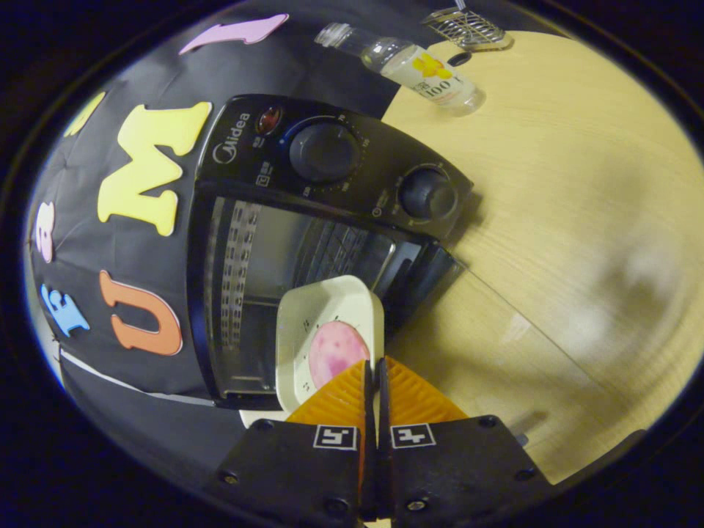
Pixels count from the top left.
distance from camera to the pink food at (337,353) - 166 millimetres
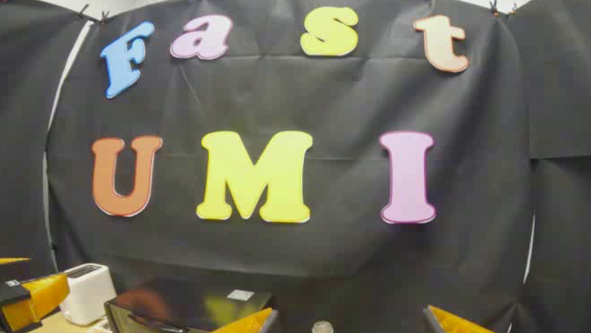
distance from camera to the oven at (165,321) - 439 millimetres
